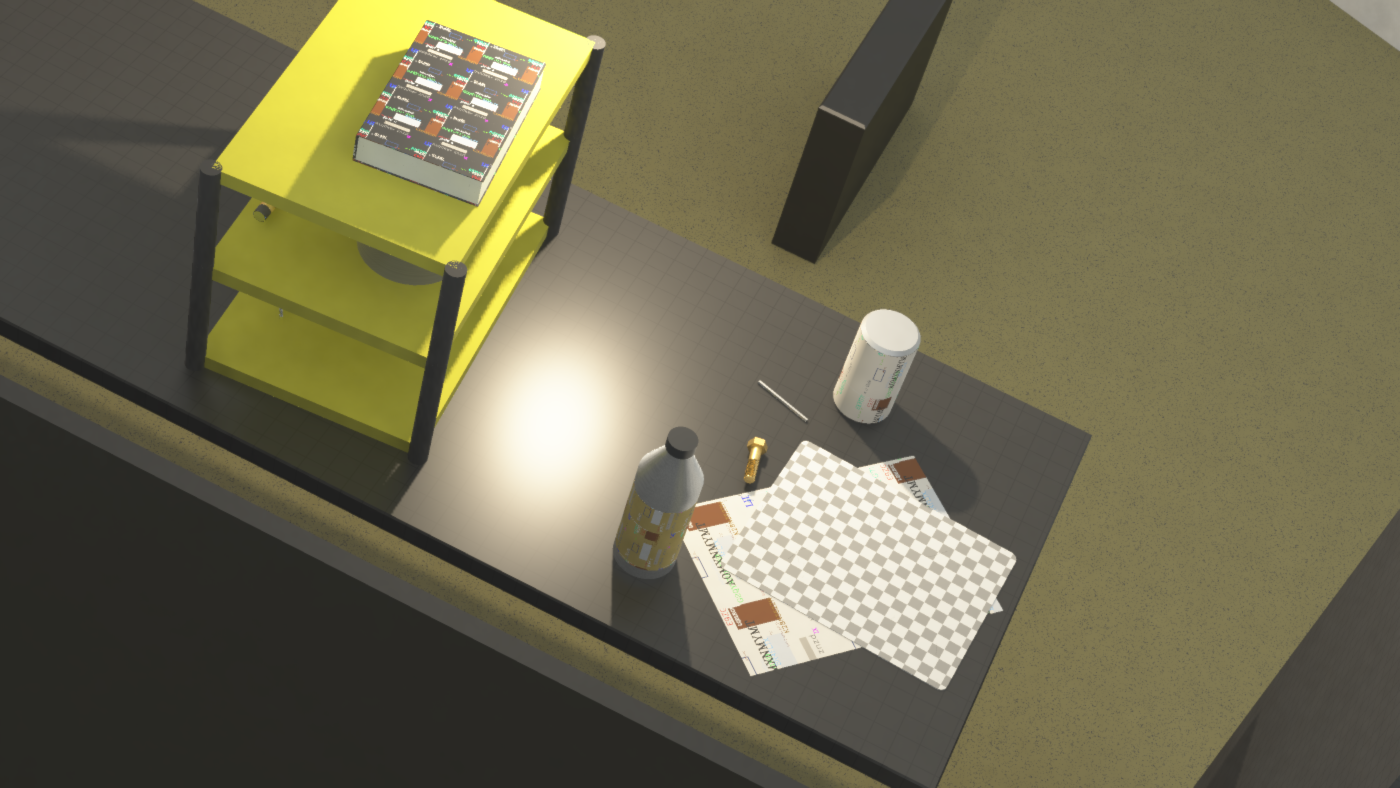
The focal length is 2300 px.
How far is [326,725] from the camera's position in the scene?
2.075 metres

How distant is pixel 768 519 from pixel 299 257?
0.552 m

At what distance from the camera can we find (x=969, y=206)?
3.868 m

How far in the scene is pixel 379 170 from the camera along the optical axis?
7.230 feet

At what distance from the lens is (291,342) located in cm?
239.4

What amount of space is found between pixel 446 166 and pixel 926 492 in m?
0.652

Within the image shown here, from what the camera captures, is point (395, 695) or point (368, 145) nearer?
point (395, 695)

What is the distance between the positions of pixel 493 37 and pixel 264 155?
30.3 centimetres

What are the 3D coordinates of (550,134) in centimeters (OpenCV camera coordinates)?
(-16.1, -28.0, 248.4)

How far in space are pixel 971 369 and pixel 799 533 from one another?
1.281 metres

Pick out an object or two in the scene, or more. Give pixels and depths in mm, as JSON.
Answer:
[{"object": "book", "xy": [449, 113], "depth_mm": 2225}, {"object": "bolt", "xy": [754, 458], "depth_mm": 2433}]

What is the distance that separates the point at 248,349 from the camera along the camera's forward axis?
2.376 meters

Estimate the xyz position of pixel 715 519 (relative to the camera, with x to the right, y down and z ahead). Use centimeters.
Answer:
(1.6, 13.0, 238.8)

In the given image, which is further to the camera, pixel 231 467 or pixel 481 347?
pixel 231 467

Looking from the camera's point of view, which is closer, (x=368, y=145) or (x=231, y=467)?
(x=368, y=145)

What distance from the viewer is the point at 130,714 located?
7.254ft

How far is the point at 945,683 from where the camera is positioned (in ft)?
7.600

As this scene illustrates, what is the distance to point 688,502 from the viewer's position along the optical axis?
7.329 ft
